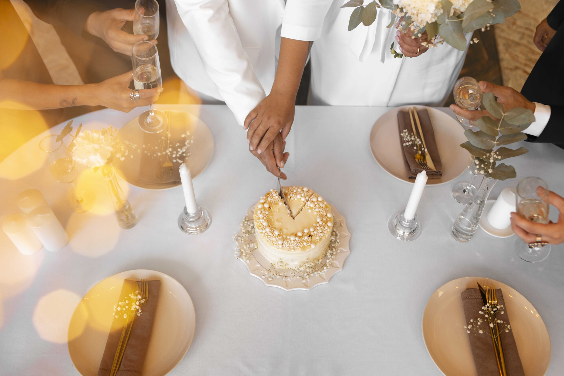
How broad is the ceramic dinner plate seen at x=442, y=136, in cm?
About 27.4 centimetres.
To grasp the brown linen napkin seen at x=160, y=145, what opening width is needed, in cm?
About 12.0 centimetres.
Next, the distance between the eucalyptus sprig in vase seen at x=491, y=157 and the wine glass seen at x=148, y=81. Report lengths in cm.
About 78.6 centimetres.
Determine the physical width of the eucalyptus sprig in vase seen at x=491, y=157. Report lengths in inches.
About 4.9 inches.
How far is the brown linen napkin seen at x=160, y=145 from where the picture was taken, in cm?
About 128.1 centimetres.
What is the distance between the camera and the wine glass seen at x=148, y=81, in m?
About 1.140 metres.
